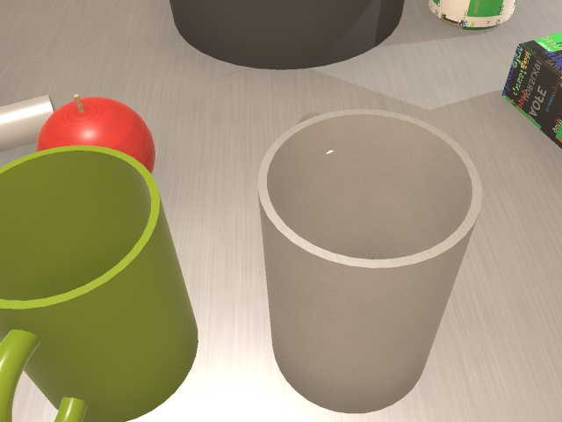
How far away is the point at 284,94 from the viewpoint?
1.271ft

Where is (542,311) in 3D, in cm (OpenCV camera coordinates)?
(12.6, 4.8, 26.6)

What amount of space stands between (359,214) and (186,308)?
0.085 m

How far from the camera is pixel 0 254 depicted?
0.720ft

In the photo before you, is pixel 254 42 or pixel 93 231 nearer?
pixel 93 231

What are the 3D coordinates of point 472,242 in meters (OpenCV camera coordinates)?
(0.103, 0.017, 0.295)

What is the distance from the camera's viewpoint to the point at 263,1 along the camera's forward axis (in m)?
0.368

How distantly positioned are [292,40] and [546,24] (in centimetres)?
20.9

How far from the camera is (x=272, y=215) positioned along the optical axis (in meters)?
0.172

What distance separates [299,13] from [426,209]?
208 millimetres

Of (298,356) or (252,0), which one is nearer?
(298,356)

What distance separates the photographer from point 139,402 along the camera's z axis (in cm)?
23.0

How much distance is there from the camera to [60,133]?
282 millimetres

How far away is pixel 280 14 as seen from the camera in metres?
0.373

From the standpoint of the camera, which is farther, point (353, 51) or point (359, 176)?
point (353, 51)

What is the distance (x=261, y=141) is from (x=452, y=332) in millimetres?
167

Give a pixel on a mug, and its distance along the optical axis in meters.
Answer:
[366, 211], 0.242 meters

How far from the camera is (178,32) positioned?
447mm
